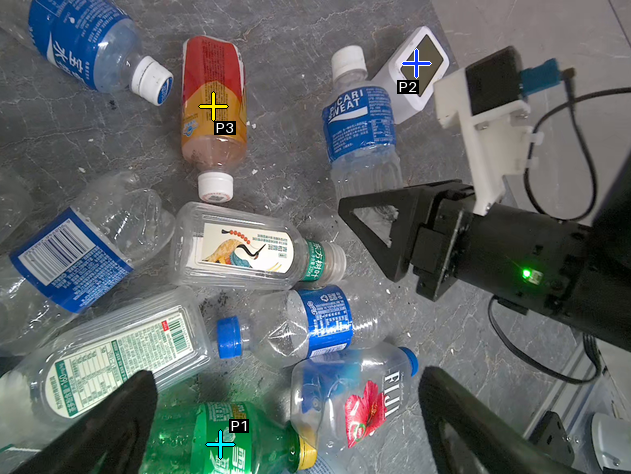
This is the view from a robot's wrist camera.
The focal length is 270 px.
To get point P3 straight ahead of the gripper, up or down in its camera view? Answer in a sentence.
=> To point straight at point P3, the robot's hand shifts in its camera picture up.
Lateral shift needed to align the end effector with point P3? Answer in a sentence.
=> The left/right gap between the gripper fingers and point P3 measures 6.0 cm left.
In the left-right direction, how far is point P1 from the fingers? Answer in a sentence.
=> Taken left-right from the claw, point P1 is located 4.4 cm left.
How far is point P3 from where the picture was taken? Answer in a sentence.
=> From where the picture was taken, point P3 is about 22.9 cm away.
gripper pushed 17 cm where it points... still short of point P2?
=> yes
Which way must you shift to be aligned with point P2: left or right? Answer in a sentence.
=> To center on point P2, the arm must translate right.
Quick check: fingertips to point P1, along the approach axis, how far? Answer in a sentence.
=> Moving straight along its axis, the tool tip reaches the level of point P1 after 4.2 cm.
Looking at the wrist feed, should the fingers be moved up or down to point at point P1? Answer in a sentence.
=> For the jaws to point directly at point P1, the camera frame direction is down.
